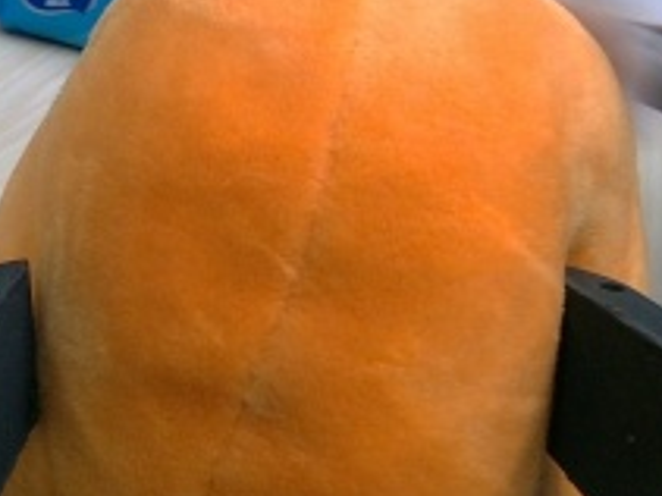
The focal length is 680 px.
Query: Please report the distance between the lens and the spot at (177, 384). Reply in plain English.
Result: Roughly 7.4 cm from the viewpoint.
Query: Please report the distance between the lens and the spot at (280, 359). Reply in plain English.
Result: Roughly 7.3 cm from the viewpoint.
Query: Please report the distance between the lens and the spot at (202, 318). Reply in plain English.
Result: Roughly 7.4 cm from the viewpoint.
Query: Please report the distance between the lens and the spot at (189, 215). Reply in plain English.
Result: Roughly 7.5 cm from the viewpoint.
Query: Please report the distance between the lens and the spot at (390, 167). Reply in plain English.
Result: Roughly 7.5 cm from the viewpoint.
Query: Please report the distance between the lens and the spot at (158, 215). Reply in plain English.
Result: Roughly 7.5 cm from the viewpoint.
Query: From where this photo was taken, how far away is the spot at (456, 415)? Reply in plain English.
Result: It's 7.7 cm away.
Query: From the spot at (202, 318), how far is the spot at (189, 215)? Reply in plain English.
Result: That's roughly 1.2 cm.
